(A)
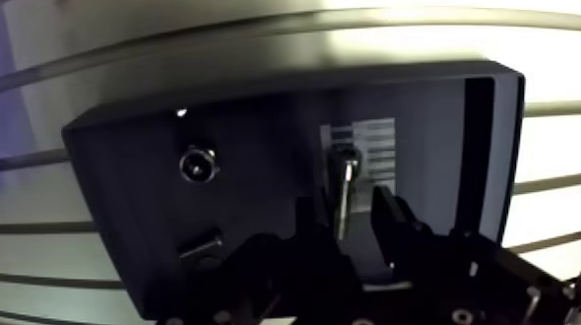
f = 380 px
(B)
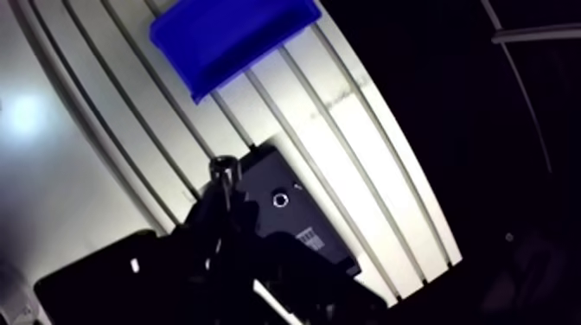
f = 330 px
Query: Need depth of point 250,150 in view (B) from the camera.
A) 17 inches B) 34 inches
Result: A
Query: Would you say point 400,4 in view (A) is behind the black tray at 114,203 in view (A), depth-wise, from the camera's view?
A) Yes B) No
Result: B
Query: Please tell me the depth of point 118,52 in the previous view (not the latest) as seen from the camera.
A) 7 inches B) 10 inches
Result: A
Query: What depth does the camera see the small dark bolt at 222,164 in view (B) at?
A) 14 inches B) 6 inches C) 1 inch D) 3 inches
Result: B
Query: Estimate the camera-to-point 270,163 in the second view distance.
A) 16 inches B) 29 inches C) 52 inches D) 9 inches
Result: A
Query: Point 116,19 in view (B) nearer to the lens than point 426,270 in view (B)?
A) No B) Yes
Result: B
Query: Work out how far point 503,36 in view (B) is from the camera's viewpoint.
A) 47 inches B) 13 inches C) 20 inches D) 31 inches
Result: A
